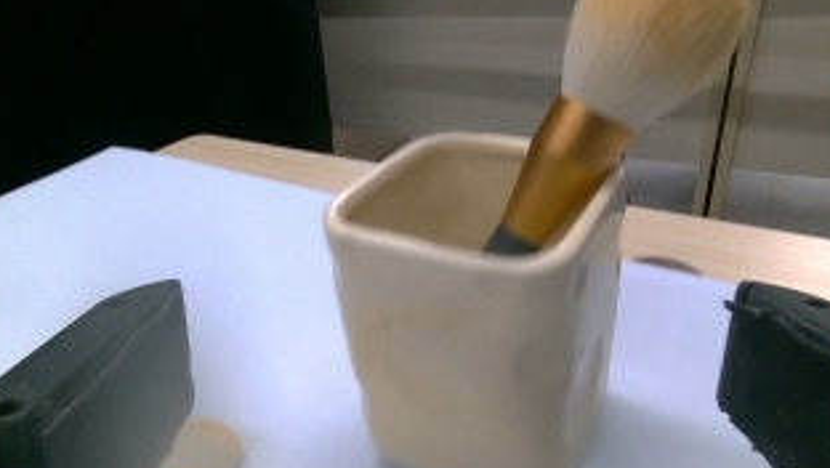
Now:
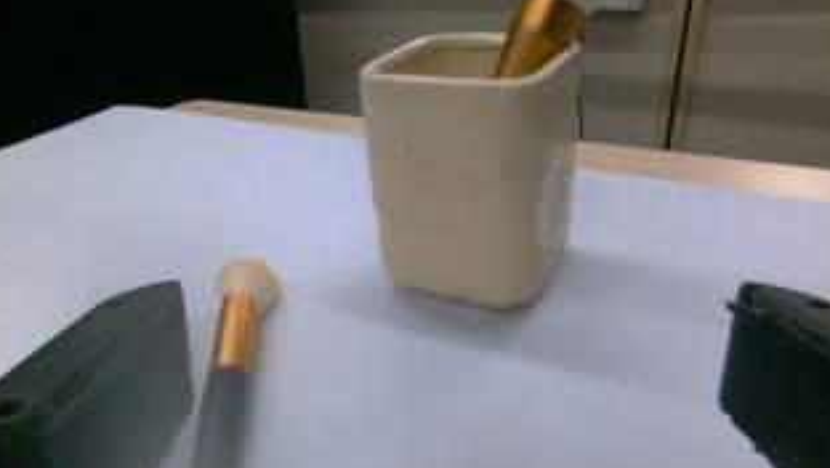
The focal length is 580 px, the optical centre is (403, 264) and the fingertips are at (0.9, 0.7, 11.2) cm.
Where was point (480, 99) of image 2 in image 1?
[481, 285]
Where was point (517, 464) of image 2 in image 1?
out of view
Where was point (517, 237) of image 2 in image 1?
[536, 440]
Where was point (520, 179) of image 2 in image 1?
[539, 383]
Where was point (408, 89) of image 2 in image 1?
[384, 257]
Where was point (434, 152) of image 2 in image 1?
[422, 335]
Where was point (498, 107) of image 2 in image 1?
[506, 298]
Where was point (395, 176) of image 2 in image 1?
[374, 350]
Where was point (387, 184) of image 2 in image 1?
[366, 357]
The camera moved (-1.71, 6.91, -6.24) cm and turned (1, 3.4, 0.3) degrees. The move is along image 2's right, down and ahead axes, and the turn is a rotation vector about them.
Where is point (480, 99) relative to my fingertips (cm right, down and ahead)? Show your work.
In image 1: (481, 285)
Lens distortion: small
Without the rotation = (481, 285) rotated by (-1, -3.4, -0.3) degrees = (446, 295)
Shift in y = 295 − 99 = 196 px
Pixels from centre = 295 − 264 = 31 px
Depth = (focal length × move down − pixels from centre × move ahead) ÷ shift = (580 × 6.91 − 31 × (-6.24)) ÷ 196 = (4007.8 − (-193.44)) ÷ 196 = 4201.24 ÷ 196 = 21.4 cm
Right of the camera = (x − centre x) × depth ÷ focal length = (480 − 403) × 21.4 ÷ 580 = 2.8 cm
Down from the camera = (y − centre y) × depth ÷ focal length = (99 − 264) × 21.4 ÷ 580 = -6.1 cm
Offset = (right, down, depth) − fingertips = (2.8, -6.1, 21.4) − (0.9, 0.7, 11.2) = (1.9, -6.8, 10.2) cm
Would closing now pinch that exact spot? no
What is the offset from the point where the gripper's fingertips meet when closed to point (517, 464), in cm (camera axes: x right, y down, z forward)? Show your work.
In image 1: out of view, so can't triangulate
Depth ≈ 19.8 cm
Right of the camera = (x − centre x) × depth ÷ focal length = (517 − 403) × 19.8 ÷ 580 = 3.9 cm
Down from the camera = (y − centre y) × depth ÷ focal length = (464 − 264) × 19.8 ÷ 580 = 6.8 cm
Offset = (right, down, depth) − fingertips = (3.9, 6.8, 19.8) − (0.9, 0.7, 11.2) = (3.0, 6.1, 8.6) cm
Would closing now pinch that exact spot? no
